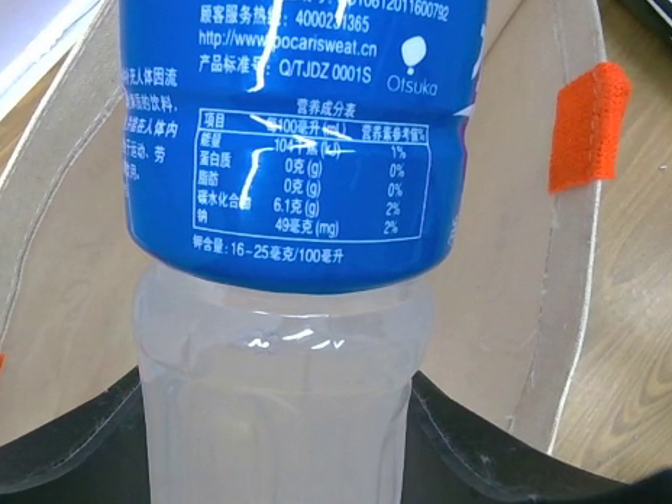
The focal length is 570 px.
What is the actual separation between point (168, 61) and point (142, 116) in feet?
0.033

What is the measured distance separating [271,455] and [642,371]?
387mm

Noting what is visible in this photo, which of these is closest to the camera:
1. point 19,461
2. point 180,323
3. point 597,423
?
point 19,461

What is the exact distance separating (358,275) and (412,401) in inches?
1.37

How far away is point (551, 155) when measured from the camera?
8.19 inches

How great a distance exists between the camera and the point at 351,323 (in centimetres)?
10.1

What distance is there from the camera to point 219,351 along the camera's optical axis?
0.310 ft

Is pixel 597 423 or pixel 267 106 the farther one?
pixel 597 423

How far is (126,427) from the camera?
0.094m

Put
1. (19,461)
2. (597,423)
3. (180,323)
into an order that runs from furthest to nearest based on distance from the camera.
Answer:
(597,423)
(180,323)
(19,461)

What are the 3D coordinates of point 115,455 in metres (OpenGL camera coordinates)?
(-0.036, -0.033, -0.088)

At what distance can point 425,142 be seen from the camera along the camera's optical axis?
83mm

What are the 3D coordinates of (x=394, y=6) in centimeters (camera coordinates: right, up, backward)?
(0.7, 3.2, -7.6)

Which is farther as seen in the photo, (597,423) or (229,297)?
(597,423)

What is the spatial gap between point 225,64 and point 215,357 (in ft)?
0.154

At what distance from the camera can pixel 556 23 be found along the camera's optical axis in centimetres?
20.6

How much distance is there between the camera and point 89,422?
0.295 ft

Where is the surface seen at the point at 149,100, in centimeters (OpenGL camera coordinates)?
(-2.7, 2.2, -8.3)

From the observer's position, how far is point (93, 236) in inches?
9.40

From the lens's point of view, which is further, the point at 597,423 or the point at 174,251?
the point at 597,423

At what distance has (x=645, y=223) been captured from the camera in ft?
1.414

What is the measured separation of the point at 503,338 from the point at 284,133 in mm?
175

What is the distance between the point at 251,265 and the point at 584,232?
0.138 m
